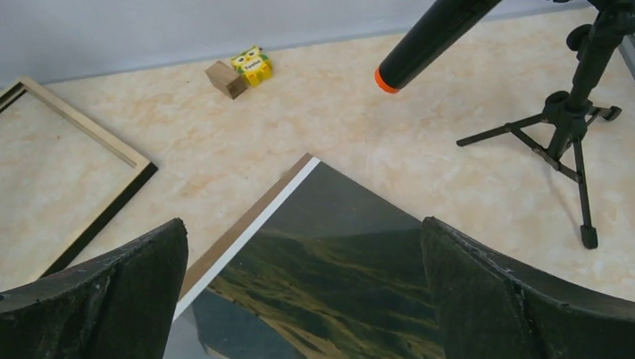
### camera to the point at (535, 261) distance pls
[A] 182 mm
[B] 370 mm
[B] 370 mm

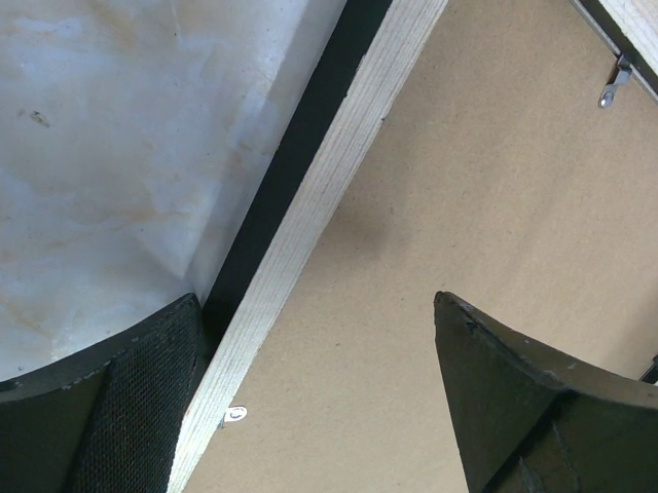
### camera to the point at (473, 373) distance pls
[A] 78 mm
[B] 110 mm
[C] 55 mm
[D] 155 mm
[B] 110 mm

